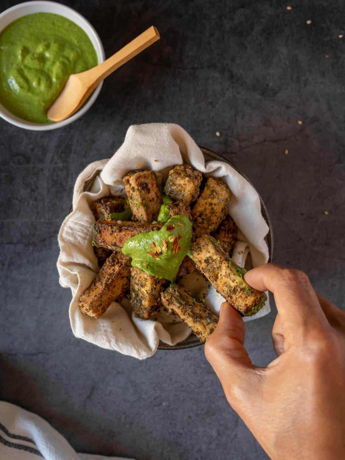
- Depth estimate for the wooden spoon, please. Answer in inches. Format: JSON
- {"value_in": 18.7}
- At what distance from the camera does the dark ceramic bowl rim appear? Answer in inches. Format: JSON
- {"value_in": 18.7}
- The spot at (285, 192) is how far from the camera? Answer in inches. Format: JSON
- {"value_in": 20.6}
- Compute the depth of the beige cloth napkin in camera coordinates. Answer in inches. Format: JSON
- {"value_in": 18.1}
